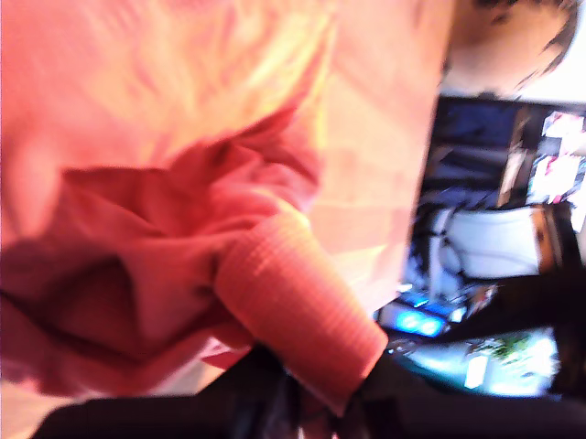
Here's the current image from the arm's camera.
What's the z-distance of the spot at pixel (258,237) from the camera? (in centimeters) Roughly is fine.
Approx. 9 centimeters
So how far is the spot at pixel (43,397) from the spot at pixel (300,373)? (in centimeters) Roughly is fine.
Approx. 11 centimeters
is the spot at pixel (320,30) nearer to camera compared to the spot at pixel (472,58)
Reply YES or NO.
YES
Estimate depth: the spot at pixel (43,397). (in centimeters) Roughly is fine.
Approx. 15 centimeters
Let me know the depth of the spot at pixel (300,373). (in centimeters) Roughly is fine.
Approx. 9 centimeters
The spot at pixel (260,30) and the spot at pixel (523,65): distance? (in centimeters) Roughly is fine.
Approx. 66 centimeters
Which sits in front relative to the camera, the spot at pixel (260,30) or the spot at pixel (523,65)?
The spot at pixel (260,30)
